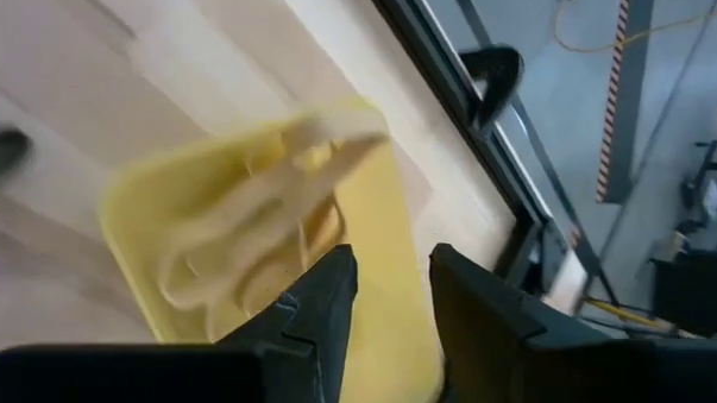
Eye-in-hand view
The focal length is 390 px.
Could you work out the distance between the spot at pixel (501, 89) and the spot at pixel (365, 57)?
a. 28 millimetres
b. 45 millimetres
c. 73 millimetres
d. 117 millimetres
d
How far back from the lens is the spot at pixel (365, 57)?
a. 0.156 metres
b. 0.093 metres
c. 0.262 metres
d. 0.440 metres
c
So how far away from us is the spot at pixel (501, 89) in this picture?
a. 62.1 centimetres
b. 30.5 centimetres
b
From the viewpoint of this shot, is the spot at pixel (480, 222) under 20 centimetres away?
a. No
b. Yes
a
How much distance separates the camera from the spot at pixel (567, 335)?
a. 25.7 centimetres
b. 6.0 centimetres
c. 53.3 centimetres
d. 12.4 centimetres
b
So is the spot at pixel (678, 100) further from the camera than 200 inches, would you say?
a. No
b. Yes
a
